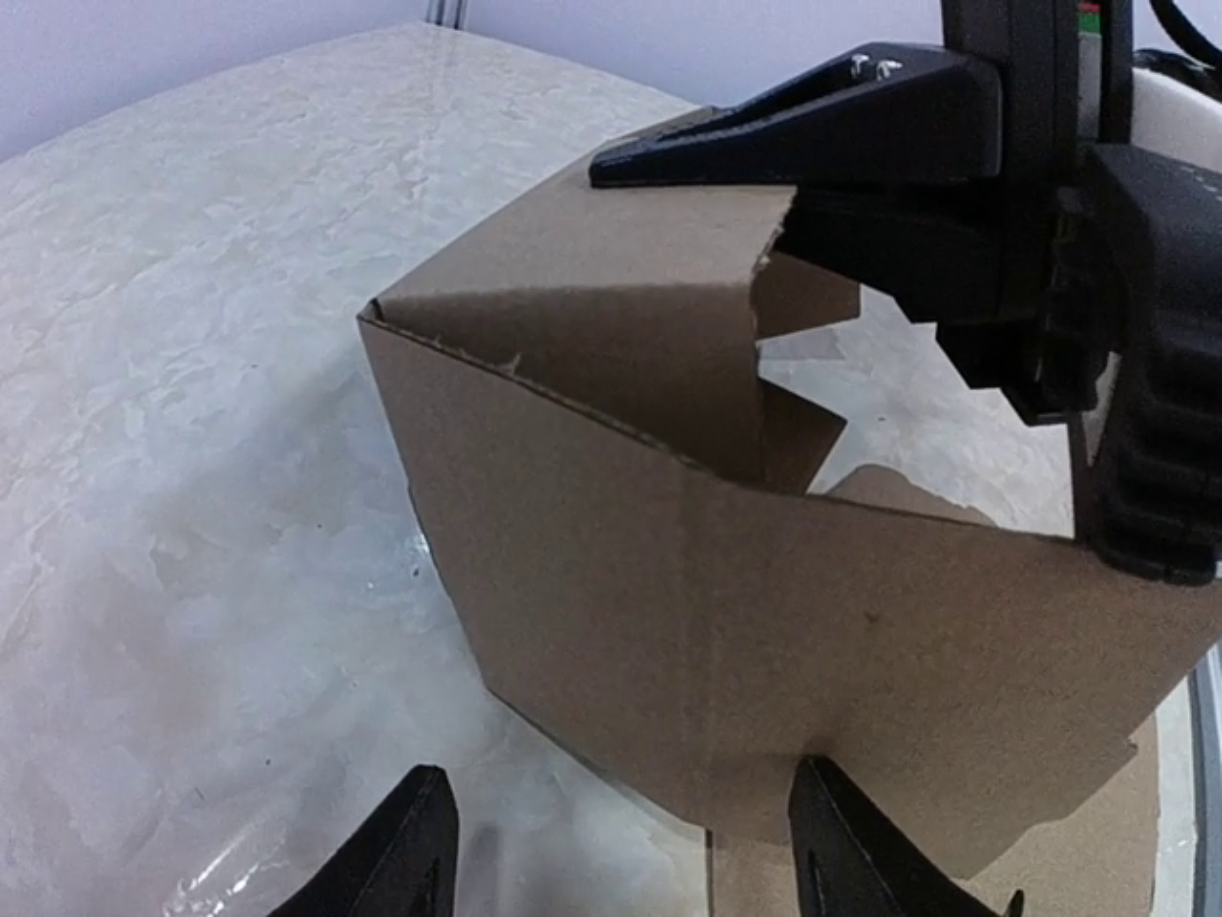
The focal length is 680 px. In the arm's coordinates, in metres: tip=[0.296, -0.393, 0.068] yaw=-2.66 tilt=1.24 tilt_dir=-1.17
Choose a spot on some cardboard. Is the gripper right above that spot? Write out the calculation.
Cardboard: pixel (701, 621)
Going straight down, the gripper lands at: (565, 859)
Error right in the image ≈ 0.006 m
Error up in the image ≈ 0.017 m
Image right, in the arm's axes = (cos(yaw), sin(yaw)) = (cos(-2.66), sin(-2.66)) = (-0.886, -0.463)
Image up, in the arm's axes = (-sin(yaw), cos(yaw)) = (0.463, -0.886)
Move = error right * image right + error up * image up = 0.006 * (-0.886, -0.463) + 0.017 * (0.463, -0.886) = (0.003, -0.018) m
Goal = tip + move = (0.296, -0.393) + (0.003, -0.018) = (0.299, -0.411) m
Distance to move = sqrt(0.003^2 + (-0.018)^2) = 0.018 m
Lined up (within 0.02 m)? 0.018 < 0.02, so yes
